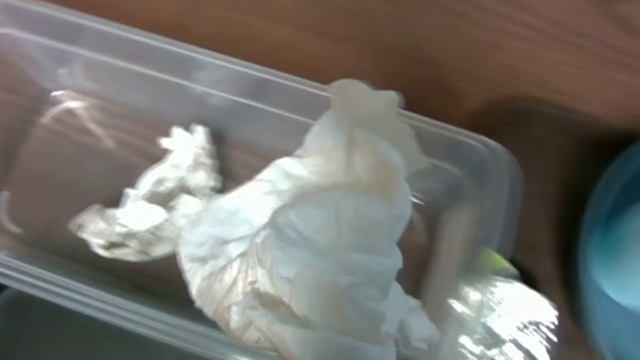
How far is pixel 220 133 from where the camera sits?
0.295 meters

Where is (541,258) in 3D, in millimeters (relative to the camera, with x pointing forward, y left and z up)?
(281, -148, -53)

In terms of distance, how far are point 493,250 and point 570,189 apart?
14.7 cm

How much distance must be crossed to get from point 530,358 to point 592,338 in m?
0.039

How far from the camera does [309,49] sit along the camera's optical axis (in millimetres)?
330

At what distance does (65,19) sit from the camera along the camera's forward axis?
0.733 ft

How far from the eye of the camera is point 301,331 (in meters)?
0.078

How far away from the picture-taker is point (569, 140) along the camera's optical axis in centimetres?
30.6

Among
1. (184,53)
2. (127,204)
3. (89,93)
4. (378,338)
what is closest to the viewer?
(378,338)

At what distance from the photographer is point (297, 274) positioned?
82mm

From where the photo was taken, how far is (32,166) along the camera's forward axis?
30.4 cm

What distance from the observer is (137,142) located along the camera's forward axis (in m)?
0.308

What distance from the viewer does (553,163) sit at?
11.84 inches

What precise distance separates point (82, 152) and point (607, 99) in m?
0.384

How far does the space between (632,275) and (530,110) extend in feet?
0.450

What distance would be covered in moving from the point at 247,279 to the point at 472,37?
30.5 centimetres

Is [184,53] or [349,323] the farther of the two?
[184,53]

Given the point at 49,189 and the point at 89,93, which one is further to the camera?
the point at 89,93

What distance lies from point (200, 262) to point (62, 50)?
0.214 m

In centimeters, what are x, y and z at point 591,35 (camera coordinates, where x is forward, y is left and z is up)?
(33.3, -21.3, 11.4)

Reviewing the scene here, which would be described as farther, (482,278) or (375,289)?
(482,278)

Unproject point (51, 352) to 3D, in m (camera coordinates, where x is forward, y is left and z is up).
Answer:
(0.266, 0.168, -0.108)

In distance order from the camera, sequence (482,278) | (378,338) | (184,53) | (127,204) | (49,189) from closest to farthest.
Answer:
1. (378,338)
2. (482,278)
3. (184,53)
4. (127,204)
5. (49,189)
